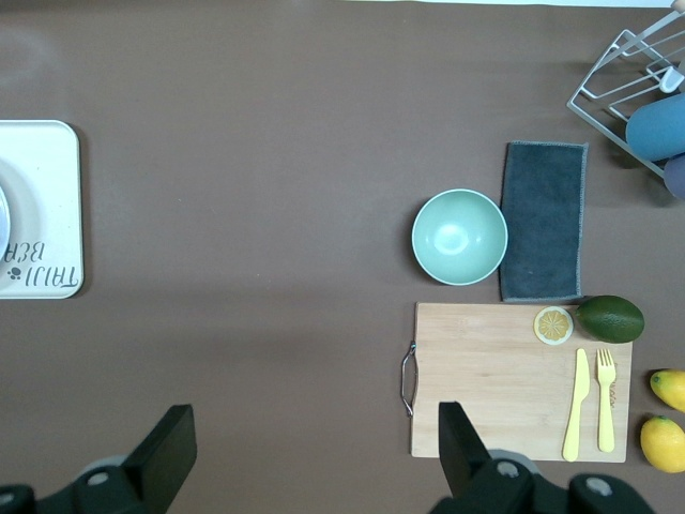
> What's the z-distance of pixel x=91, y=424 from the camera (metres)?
Approximately 0.633 m.
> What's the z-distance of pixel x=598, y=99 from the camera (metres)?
Approximately 0.611 m.
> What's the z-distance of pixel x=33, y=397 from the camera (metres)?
Approximately 0.632 m.
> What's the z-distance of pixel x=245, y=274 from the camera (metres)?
Approximately 0.624 m.
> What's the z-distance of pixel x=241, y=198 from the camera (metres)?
Approximately 0.619 m.
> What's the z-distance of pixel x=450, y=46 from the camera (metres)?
Approximately 0.608 m.
